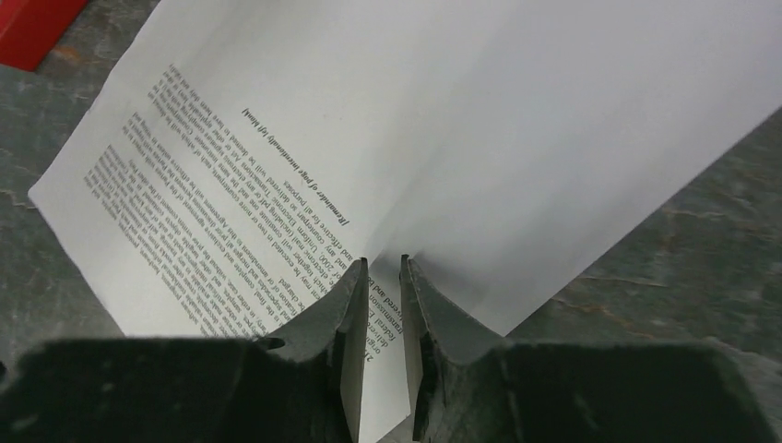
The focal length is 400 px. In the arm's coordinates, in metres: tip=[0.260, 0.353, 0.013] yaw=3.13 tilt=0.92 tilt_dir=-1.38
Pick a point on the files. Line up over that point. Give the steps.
Files: at (278, 121)
Where the gripper would land: (388, 266)
Gap right in the picture ≈ -0.048 m
Gap up in the picture ≈ 0.060 m
Picture right, in the arm's axes = (cos(yaw), sin(yaw)) = (cos(3.13), sin(3.13)) = (-1.000, 0.012)
Picture up, in the arm's axes = (-sin(yaw), cos(yaw)) = (-0.012, -1.000)
Move = gap right × picture right + gap up × picture up = -0.048 × (-1.000, 0.012) + 0.060 × (-0.012, -1.000) = (0.047, -0.061) m
Target = tip + move = (0.260, 0.353) + (0.047, -0.061) = (0.307, 0.292) m
Distance to move = √(0.047² + (-0.061)²) = 0.077 m
Lined up before moving (within 0.02 m)? 0.077 ≥ 0.02, so no
